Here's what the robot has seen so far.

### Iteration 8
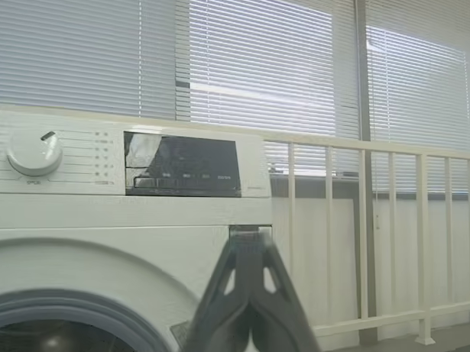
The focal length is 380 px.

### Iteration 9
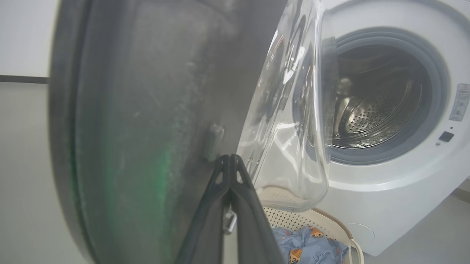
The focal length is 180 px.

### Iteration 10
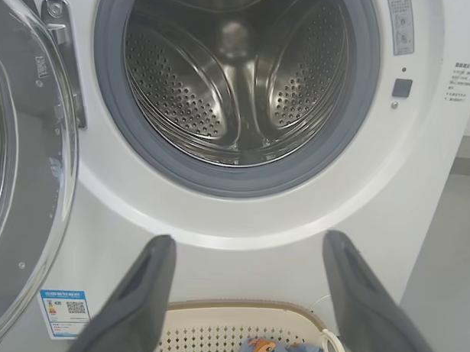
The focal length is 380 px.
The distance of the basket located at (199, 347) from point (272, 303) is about 0.13 m.
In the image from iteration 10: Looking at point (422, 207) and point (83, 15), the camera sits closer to point (83, 15).
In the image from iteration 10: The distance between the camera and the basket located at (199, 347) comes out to 0.57 m.
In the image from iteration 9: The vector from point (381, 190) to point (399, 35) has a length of 0.38 m.
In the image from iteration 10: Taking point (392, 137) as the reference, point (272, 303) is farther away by 0.07 m.
